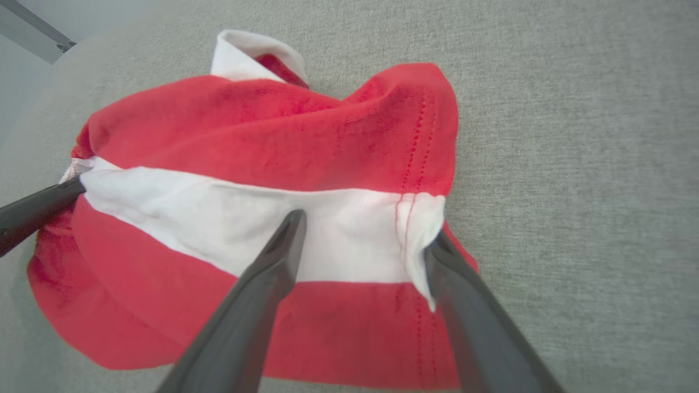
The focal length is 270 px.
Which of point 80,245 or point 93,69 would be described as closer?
point 80,245

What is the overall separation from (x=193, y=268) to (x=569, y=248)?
0.533 ft

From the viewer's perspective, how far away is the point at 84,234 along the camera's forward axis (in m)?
0.15

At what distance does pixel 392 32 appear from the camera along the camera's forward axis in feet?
0.56

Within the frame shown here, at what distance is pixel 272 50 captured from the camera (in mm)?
127

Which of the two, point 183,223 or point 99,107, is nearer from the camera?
point 183,223

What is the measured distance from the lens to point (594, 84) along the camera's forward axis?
0.12 meters

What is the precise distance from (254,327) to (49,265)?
0.19 metres

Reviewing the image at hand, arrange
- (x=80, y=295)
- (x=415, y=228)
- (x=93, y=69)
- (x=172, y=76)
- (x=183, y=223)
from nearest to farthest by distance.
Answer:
1. (x=415, y=228)
2. (x=183, y=223)
3. (x=80, y=295)
4. (x=172, y=76)
5. (x=93, y=69)

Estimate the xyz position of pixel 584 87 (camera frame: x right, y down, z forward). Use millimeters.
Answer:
(113, -52, 124)

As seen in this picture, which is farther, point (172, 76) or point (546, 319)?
point (172, 76)

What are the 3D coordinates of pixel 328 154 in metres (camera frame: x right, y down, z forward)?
(-0.007, -0.015, 0.099)

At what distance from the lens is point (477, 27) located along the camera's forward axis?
0.501 ft

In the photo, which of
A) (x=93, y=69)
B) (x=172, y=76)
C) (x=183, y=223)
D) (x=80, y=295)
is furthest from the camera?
(x=93, y=69)

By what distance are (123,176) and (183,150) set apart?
4.4 centimetres

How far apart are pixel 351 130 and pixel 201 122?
7.6 centimetres

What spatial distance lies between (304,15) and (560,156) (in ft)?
0.65

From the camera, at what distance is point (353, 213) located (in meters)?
0.10

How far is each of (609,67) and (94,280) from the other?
294 mm

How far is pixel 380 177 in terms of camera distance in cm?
10.1

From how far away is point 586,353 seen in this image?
0.10m

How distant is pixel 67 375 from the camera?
17.7 cm

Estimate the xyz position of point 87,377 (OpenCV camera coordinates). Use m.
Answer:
(-0.174, 0.121, 0.169)
